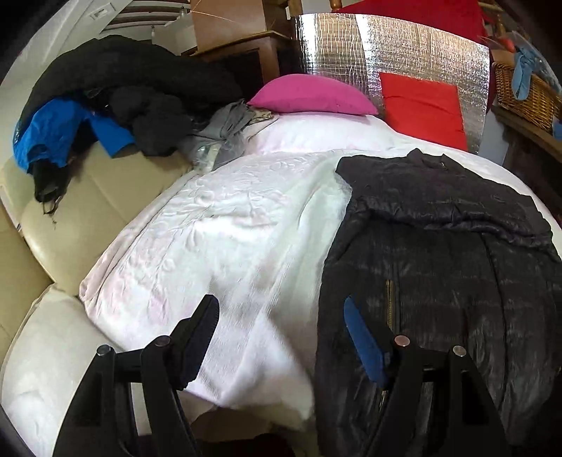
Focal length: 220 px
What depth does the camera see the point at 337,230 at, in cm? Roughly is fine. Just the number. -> 27
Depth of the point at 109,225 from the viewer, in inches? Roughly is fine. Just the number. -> 15
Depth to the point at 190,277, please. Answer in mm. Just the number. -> 282
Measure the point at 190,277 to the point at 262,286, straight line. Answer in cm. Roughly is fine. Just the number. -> 11
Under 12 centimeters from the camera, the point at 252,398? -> no
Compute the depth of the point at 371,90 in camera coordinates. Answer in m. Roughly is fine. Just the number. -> 0.80
